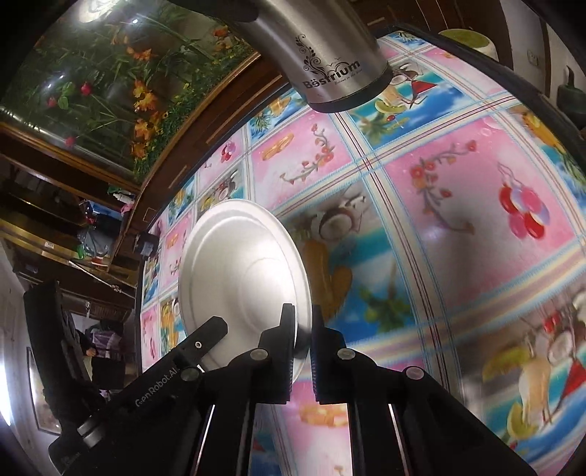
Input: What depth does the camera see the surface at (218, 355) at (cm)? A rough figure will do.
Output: 15 cm
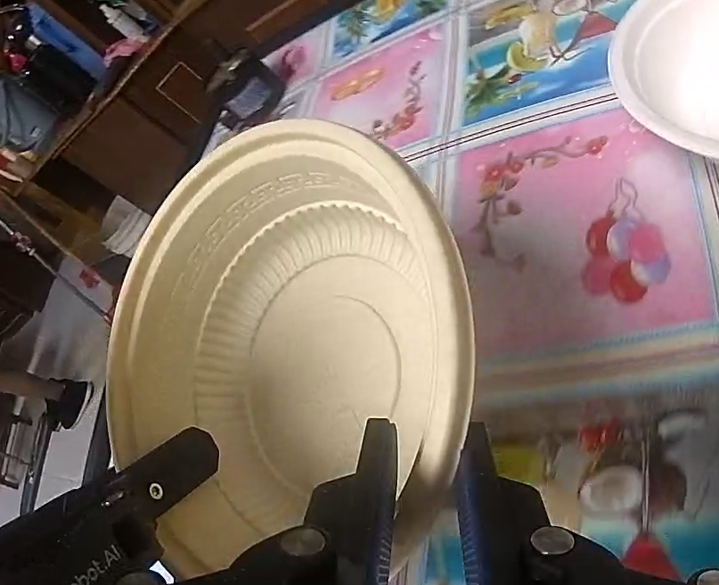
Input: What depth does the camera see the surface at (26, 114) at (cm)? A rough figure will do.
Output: 148 cm
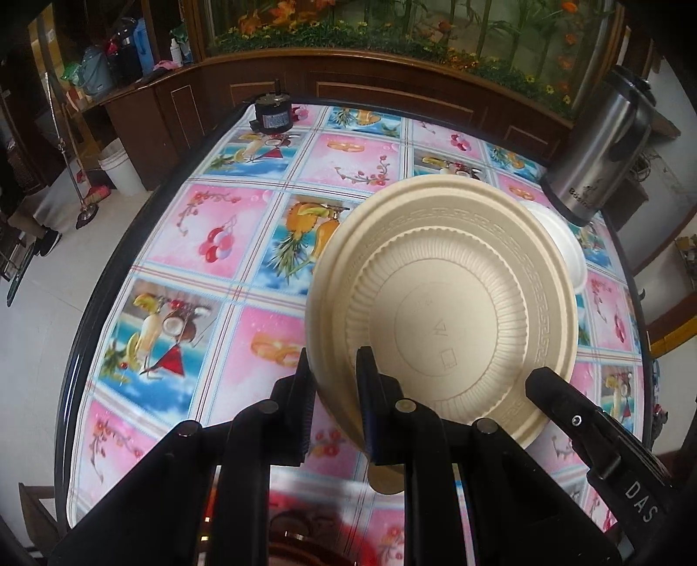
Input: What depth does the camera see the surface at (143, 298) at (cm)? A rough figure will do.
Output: 23 cm
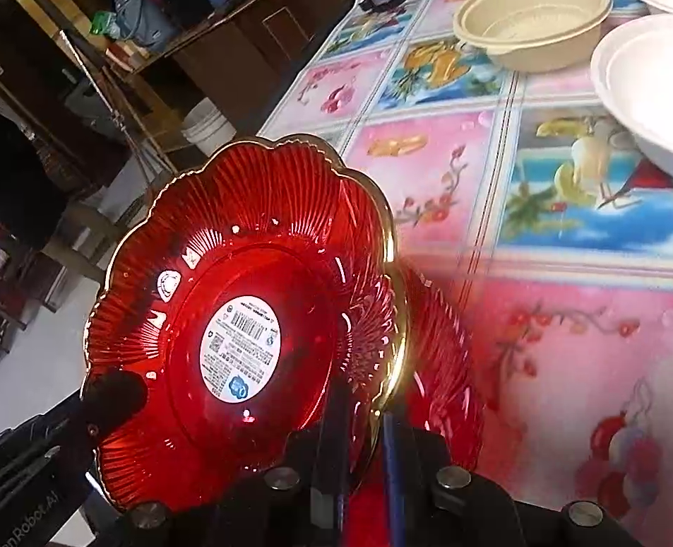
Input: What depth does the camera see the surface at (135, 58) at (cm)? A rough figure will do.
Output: 169 cm
